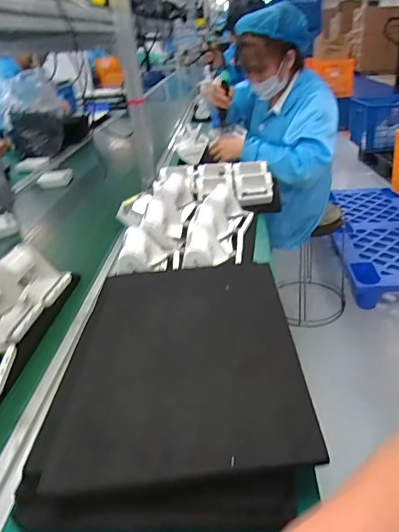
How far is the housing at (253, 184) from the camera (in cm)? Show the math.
Opposite edges: (252, 162), (252, 206)
True size: about 11.7 cm
Size in the image = 206 - 162 = 44 px
Focal length: about 420 px
Distance = focal length * true size / size in the image = 420 * 11.7 / 44 = 111.7 cm
